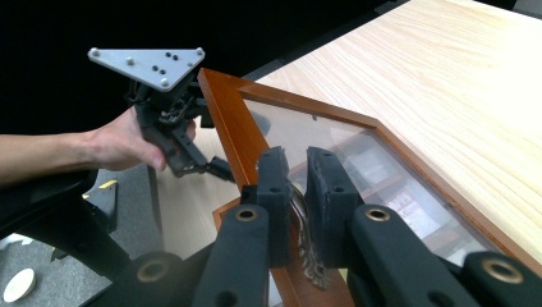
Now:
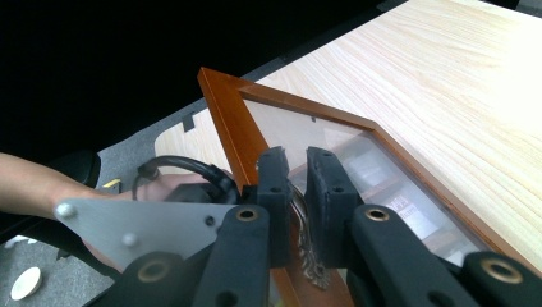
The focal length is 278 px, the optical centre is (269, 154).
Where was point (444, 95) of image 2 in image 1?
[444, 94]
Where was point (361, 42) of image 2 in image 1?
[361, 42]
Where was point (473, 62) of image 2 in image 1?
[473, 61]
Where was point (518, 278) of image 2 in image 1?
on the gripper
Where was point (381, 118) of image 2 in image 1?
[382, 116]
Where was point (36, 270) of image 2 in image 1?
[30, 272]
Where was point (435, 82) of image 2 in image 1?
[435, 81]
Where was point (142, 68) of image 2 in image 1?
hidden
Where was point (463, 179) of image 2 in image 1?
[465, 177]
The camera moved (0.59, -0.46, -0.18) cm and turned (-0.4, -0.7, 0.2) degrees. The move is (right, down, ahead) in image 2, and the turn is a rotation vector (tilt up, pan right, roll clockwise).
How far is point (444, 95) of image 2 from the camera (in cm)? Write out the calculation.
Same point in image 1: (444, 94)
Lens distortion: small
With the camera's turn undone = (444, 94) rotated by (0.4, 0.7, -0.2) degrees = (449, 91)
Shift in x = 449 - 444 = 5 px, too small to triangulate
Estimated depth: about 35.8 cm
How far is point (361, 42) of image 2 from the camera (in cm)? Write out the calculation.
Same point in image 1: (361, 42)
Lens distortion: small
With the camera's turn undone = (361, 42) rotated by (0.4, 0.7, -0.2) degrees = (365, 39)
Shift in x = 365 - 361 = 4 px, too small to triangulate
Estimated depth: about 48.9 cm
